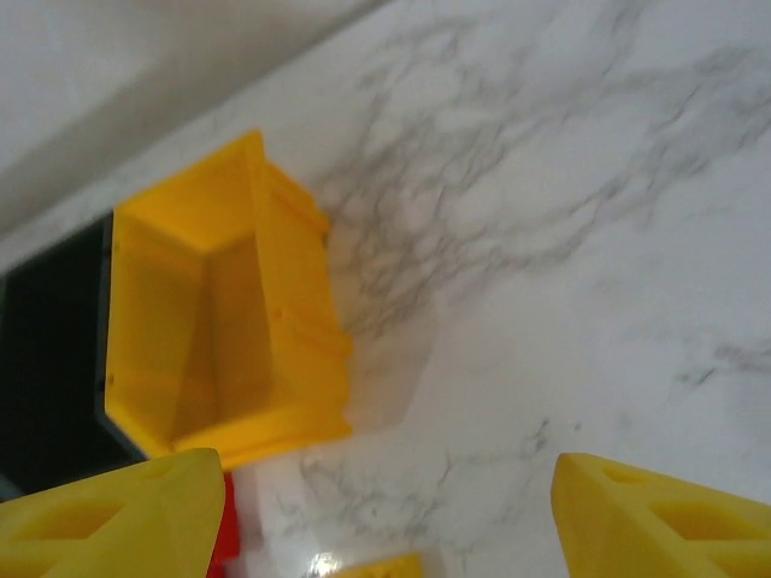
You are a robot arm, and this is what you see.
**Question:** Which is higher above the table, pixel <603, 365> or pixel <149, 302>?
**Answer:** Pixel <149, 302>

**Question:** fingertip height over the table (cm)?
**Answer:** 17 centimeters

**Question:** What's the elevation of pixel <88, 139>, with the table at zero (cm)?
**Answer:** 3 centimeters

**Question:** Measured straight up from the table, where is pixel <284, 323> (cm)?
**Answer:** 8 centimeters

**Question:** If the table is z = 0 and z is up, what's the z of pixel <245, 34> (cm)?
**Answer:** 3 centimeters

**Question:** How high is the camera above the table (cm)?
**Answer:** 26 centimeters

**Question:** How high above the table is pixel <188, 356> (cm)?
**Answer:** 3 centimeters

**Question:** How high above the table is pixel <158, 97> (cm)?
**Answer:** 3 centimeters

